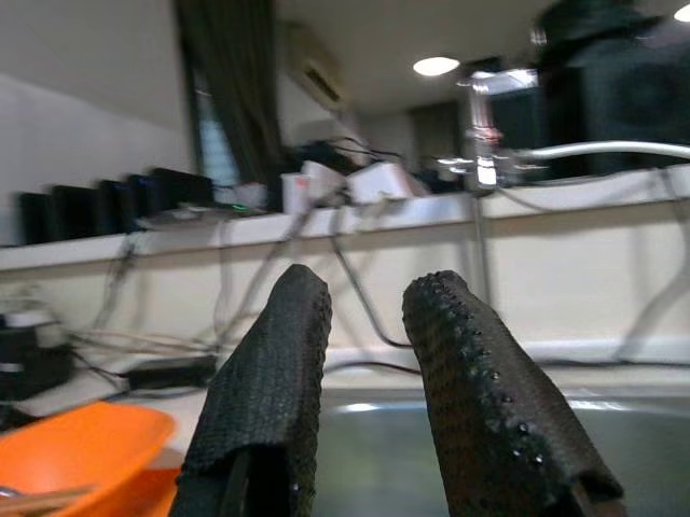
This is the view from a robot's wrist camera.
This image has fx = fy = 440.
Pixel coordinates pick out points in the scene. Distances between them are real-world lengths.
Between the spot at pixel <114, 335> and the spot at pixel <36, 483>, the distance is 411 mm.
Between the spot at pixel <402, 260> and the spot at pixel <580, 243>, the distance is 226 mm.
Between the spot at pixel <358, 375> and the spot at pixel <501, 196>, the distance is 306 mm.
